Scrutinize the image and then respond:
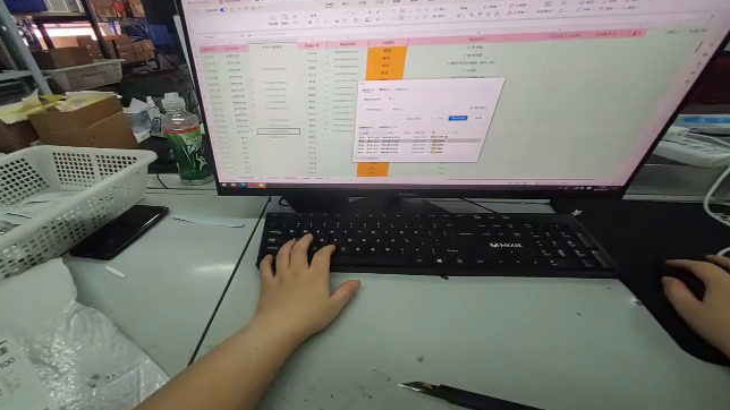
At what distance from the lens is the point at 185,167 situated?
0.67m

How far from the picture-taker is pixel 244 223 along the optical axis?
57.0cm

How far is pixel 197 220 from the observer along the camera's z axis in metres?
0.58

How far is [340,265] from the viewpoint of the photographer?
474 millimetres

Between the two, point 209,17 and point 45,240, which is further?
point 45,240

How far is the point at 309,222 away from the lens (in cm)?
53.0

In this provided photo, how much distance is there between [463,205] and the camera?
25.62 inches

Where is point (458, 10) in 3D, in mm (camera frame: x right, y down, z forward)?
(88, -255, 376)

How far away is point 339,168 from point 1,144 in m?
0.74

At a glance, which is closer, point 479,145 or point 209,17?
point 209,17

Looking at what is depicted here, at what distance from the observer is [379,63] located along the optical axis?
1.315 ft

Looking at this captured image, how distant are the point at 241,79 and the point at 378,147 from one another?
202mm

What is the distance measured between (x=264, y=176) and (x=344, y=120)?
152 mm

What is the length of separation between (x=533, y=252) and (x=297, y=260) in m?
0.31

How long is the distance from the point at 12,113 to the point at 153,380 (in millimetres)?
795

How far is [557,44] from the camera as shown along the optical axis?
416 mm

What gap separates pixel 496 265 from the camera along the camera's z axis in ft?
1.66

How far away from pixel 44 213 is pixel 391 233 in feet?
1.60

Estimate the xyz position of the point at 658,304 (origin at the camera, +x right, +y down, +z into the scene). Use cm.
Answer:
(31.4, 14.5, 48.9)

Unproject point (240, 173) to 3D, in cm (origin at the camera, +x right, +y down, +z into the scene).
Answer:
(-17.8, -5.9, 48.4)
